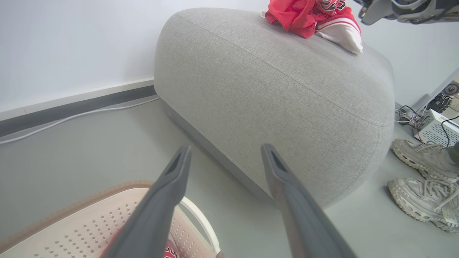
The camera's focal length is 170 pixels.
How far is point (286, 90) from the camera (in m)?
0.281
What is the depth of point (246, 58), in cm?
30.9
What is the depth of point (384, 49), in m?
1.130
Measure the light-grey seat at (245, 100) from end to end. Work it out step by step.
Actual size ≈ 52.6 cm
Edges: (154, 73), (389, 144)
Size in the image = sqrt((389 - 154)^2 + (144 - 73)^2) = 245 px
